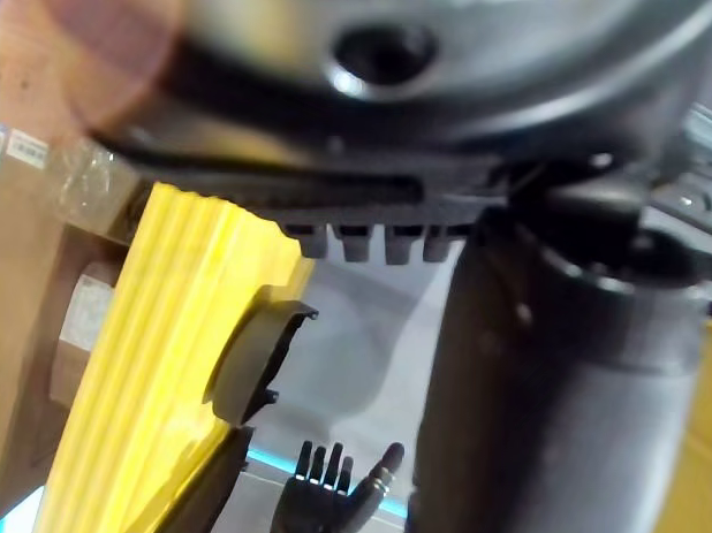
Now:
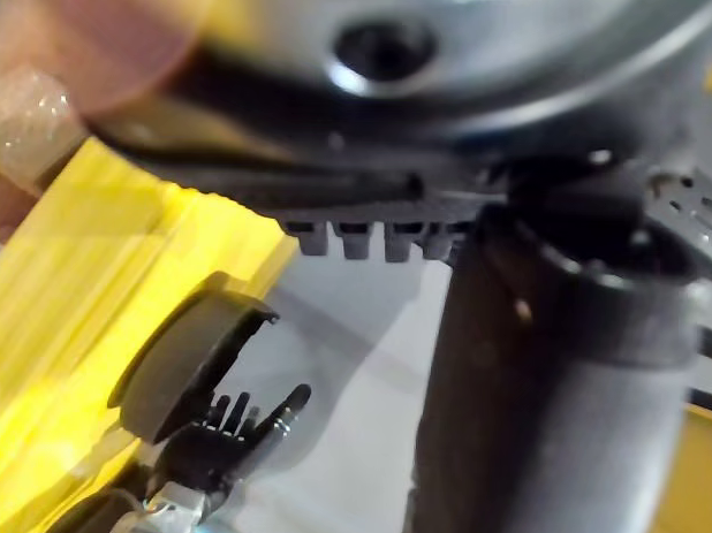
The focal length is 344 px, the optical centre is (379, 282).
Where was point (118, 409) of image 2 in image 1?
[210, 403]
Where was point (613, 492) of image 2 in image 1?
moved
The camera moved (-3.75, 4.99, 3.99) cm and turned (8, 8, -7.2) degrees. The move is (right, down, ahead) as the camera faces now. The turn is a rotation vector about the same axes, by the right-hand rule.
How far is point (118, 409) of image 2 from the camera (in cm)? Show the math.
Same point in image 1: (210, 403)
Lens distortion: small
With the camera's turn undone = (210, 403) rotated by (-8, -8, 7.2) degrees = (113, 445)
Shift in y = 445 - 409 = 36 px
Pixels from centre = 445 - 282 = 163 px
Depth = (focal length * move down - pixels from centre * move ahead) / shift = (344 * 4.99 - 163 * 3.99) / 36 = (1716.56 - 650.37) / 36 = 1066.19 / 36 = 29.6 cm
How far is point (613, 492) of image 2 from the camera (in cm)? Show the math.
Same point in image 1: it moved, so can't triangulate
Depth by eye: about 4.9 cm
